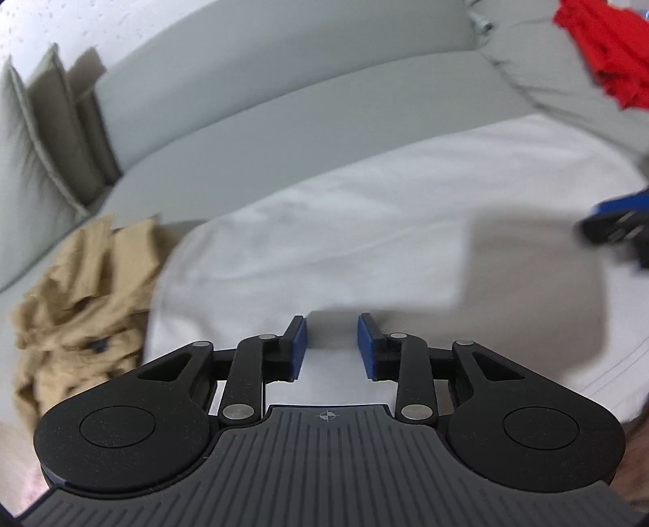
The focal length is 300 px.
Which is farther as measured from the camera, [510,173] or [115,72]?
[115,72]

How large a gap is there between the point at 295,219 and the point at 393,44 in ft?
1.504

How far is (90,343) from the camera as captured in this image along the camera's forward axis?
190 mm

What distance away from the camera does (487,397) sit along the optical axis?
0.062 m

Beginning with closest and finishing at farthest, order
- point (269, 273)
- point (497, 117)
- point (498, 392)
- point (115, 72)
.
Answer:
1. point (498, 392)
2. point (269, 273)
3. point (497, 117)
4. point (115, 72)

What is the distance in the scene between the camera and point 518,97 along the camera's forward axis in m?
0.305

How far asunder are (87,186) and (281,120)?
541 millimetres

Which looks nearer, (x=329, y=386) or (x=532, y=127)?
(x=329, y=386)

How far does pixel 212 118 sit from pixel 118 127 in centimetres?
27.3

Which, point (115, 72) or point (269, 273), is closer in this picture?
point (269, 273)

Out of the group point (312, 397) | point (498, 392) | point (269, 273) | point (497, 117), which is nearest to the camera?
point (498, 392)

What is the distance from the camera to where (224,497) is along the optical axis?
0.118ft

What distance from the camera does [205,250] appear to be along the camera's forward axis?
0.729 ft

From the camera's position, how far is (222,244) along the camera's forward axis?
0.735 feet

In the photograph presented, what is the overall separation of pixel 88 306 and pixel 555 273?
0.368 m

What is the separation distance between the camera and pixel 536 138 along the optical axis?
0.215 metres

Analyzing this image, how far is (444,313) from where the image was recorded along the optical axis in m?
0.147

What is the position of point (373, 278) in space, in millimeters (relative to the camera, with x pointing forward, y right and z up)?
(179, 25, -14)

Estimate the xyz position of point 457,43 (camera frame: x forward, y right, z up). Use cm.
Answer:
(45.2, 24.5, 41.2)

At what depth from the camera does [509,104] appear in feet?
0.945

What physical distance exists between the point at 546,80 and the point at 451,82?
0.148m

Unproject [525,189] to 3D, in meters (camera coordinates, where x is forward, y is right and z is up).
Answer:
(0.187, 0.142, 0.047)

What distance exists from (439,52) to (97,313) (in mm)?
659
